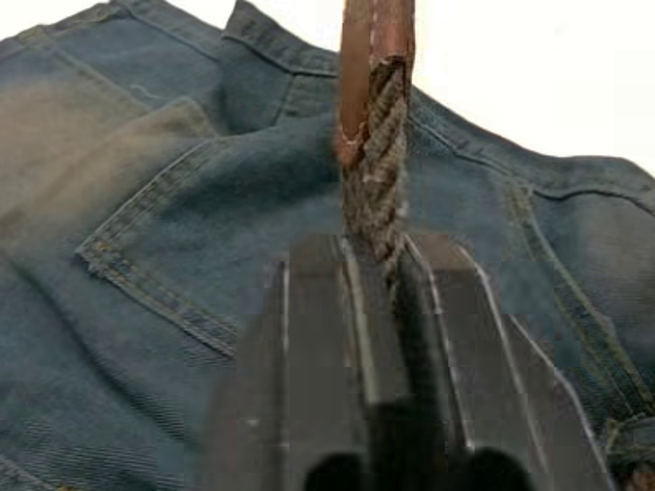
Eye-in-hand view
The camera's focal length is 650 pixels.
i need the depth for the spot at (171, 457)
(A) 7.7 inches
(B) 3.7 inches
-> (A)
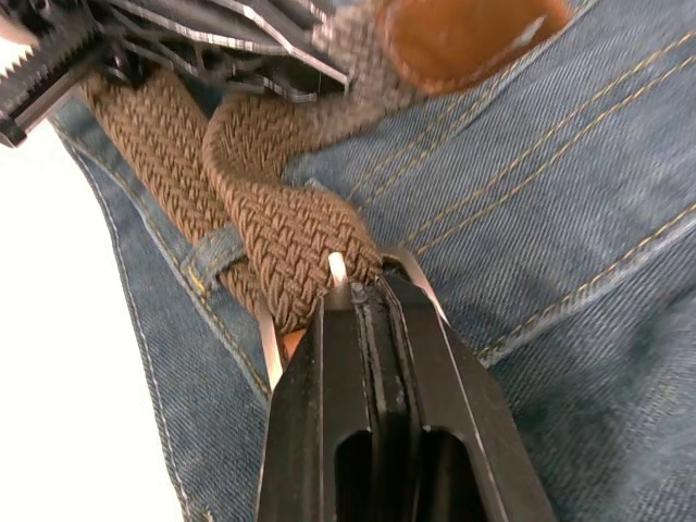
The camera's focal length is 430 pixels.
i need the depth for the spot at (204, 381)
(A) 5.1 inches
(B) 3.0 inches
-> (A)
